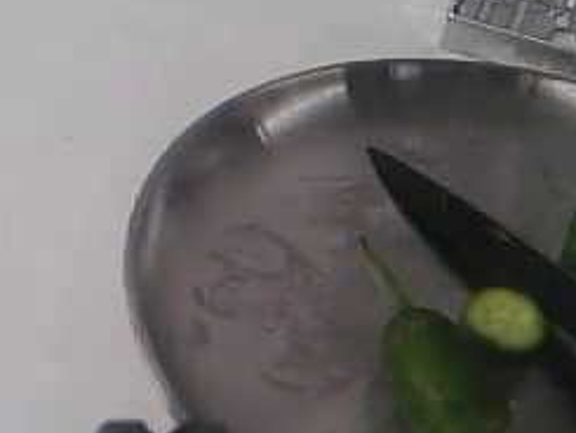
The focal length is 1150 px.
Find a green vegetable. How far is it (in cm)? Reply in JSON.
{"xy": [454, 412], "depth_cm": 31.4}
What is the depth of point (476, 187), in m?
0.404
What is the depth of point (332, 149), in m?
0.410
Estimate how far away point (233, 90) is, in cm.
45.6
